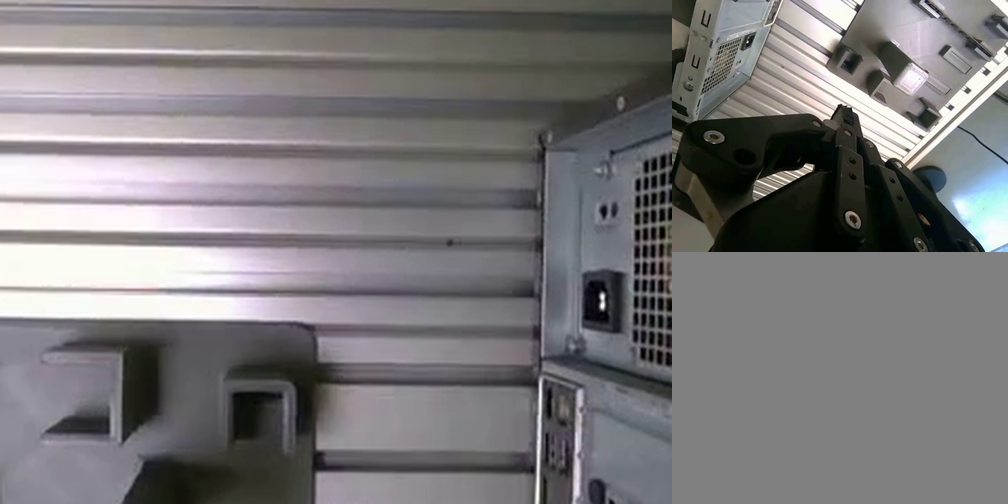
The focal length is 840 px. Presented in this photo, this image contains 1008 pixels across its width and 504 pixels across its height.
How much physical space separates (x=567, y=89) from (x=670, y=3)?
60 millimetres

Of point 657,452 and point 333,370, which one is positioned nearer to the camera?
point 657,452

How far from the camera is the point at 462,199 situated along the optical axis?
1.242 feet

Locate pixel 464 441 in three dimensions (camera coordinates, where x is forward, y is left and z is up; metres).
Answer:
(0.377, -0.057, -0.085)

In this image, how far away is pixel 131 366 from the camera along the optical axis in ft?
1.117

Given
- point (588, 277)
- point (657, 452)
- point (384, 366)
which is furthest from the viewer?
point (384, 366)

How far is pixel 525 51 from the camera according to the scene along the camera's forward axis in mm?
381

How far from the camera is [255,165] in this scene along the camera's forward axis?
37.1 centimetres

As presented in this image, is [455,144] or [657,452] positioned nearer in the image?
[657,452]

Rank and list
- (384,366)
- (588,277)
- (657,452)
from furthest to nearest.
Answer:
1. (384,366)
2. (588,277)
3. (657,452)

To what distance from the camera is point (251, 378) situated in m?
0.332

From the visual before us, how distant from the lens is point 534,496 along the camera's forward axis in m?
0.380

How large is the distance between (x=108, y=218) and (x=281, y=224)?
0.253ft

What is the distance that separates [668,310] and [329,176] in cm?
15.1

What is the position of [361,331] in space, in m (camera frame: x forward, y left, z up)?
(0.374, -0.011, -0.036)

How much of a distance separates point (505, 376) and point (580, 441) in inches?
2.44

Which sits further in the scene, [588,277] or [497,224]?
[497,224]

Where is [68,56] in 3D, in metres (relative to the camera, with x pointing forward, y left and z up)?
(0.365, 0.119, 0.087)

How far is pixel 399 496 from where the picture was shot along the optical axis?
0.374 m

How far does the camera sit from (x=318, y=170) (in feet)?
1.225

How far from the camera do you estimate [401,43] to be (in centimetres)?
37.7

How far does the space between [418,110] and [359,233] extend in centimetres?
6.0

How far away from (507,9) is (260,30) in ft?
0.359
